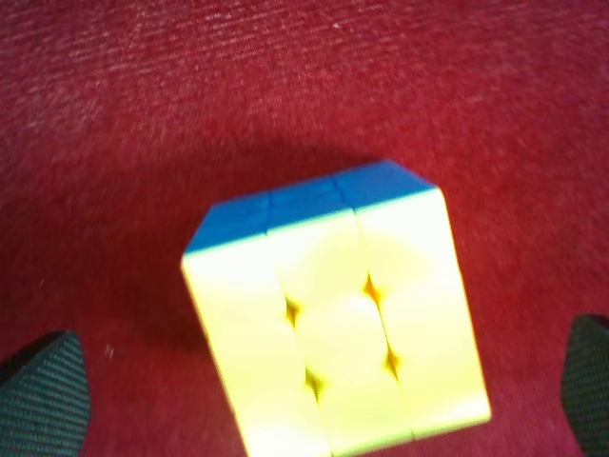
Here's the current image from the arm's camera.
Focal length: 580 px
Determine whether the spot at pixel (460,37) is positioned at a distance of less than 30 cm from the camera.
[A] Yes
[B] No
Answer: [A] Yes
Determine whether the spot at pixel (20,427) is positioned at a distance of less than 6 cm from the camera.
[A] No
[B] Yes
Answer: [A] No
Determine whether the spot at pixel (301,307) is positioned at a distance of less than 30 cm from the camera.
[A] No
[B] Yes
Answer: [B] Yes
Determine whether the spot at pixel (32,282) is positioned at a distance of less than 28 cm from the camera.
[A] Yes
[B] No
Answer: [A] Yes
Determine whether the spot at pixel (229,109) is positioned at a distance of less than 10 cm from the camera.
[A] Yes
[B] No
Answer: [B] No
